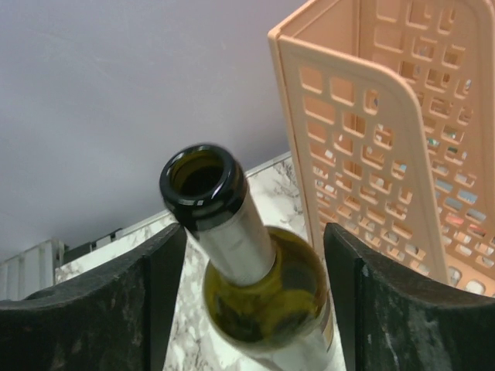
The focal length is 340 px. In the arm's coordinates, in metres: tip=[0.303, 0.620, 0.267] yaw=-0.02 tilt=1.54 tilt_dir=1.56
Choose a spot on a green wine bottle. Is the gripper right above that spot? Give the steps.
Green wine bottle: pixel (263, 294)
Spot straight below the gripper: (256, 230)
Error right in the image ≈ -0.002 m
Error up in the image ≈ -0.018 m
Image right, in the arm's axes = (cos(yaw), sin(yaw)) = (cos(-0.02), sin(-0.02)) = (1.000, -0.020)
Image up, in the arm's axes = (-sin(yaw), cos(yaw)) = (0.020, 1.000)
Move = error right × image right + error up × image up = -0.002 × (1.000, -0.020) + (-0.018) × (0.020, 1.000) = (-0.002, -0.018) m
New position = tip + move = (0.303, 0.620) + (-0.002, -0.018) = (0.301, 0.602) m
Length of the move = √((-0.002)² + (-0.018)²) = 0.018 m
Lined up (within 0.02 m)? 0.018 < 0.02, so yes
